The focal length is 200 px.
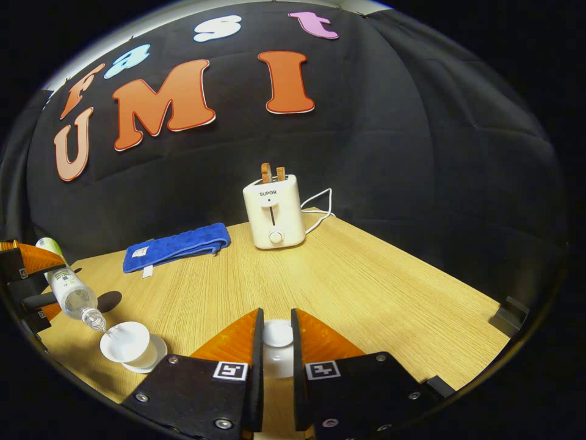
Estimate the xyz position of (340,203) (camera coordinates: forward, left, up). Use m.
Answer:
(0.835, -0.206, 0.080)

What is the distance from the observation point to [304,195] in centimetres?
78.4

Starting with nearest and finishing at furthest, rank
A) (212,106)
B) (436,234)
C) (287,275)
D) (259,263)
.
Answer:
(287,275) → (259,263) → (212,106) → (436,234)

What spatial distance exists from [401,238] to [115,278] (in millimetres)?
1034

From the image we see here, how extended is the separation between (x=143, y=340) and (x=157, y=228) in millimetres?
618

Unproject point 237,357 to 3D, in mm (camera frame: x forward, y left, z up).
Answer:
(72, 26, -78)

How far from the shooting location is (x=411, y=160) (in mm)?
610

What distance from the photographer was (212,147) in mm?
597

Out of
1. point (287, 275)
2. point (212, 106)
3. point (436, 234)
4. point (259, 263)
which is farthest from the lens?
point (436, 234)

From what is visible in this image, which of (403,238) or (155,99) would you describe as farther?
(403,238)

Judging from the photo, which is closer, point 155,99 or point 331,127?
point 155,99

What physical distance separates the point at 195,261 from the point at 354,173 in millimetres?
686

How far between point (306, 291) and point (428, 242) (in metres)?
0.637

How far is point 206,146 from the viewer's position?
0.589 m

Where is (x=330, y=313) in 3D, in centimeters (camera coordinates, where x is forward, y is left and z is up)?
(24.5, -5.6, -14.7)

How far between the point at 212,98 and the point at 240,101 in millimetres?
102

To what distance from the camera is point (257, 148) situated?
0.652 metres

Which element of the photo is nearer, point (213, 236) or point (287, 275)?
point (287, 275)

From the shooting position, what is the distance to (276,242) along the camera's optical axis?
1.565 ft

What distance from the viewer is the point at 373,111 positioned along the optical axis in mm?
623

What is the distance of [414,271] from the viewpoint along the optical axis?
29.6 cm

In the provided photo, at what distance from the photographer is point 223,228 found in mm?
665

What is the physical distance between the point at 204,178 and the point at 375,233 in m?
0.717
